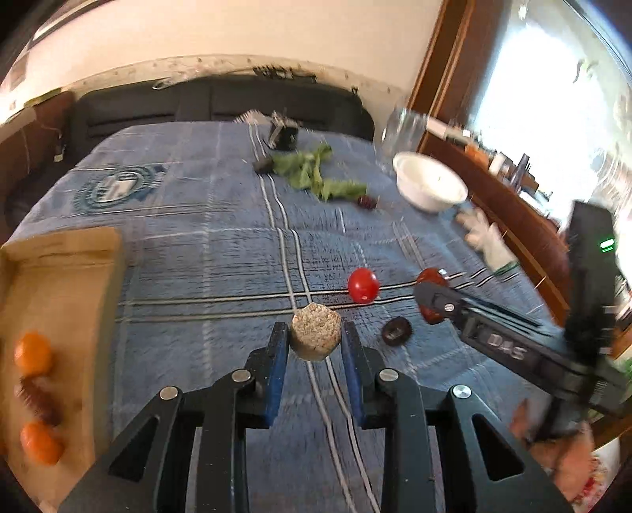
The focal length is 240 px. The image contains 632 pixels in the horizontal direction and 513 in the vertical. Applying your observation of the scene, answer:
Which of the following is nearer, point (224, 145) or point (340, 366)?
point (340, 366)

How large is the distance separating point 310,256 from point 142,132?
1.681 ft

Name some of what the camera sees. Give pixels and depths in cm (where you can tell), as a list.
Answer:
- red tomato (363, 285): 20.1 cm
- cardboard box (59, 277)
- dark round fruit (395, 331): 18.0 cm

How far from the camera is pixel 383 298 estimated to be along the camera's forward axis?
227 millimetres

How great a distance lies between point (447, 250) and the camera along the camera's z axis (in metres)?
0.309

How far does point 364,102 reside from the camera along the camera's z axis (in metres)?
1.265

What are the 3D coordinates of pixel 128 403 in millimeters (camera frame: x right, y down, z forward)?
(-123, 91, 105)

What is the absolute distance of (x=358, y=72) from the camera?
112.1 centimetres

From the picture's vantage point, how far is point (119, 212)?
0.729 feet

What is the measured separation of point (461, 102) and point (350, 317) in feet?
4.210

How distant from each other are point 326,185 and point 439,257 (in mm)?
183

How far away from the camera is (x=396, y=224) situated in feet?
1.029

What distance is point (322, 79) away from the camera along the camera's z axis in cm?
113.3

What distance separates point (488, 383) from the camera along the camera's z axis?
0.175 m

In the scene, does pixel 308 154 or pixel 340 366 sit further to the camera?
pixel 308 154

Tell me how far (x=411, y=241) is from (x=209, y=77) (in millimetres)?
1287

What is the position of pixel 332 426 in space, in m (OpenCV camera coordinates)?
(0.012, 0.106, 0.134)

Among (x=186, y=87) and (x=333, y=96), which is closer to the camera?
(x=186, y=87)
